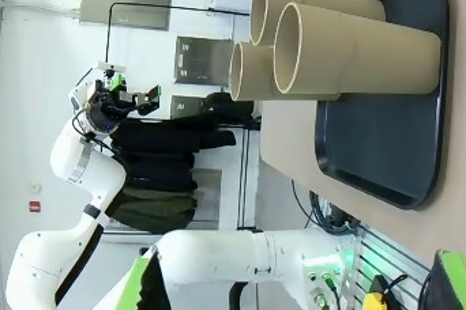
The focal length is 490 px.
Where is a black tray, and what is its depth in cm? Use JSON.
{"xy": [378, 142], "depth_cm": 61.3}
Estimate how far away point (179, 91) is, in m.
4.186
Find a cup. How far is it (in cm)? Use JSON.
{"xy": [331, 53], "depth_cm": 43.5}
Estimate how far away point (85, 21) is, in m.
3.993
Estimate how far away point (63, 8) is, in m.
3.952
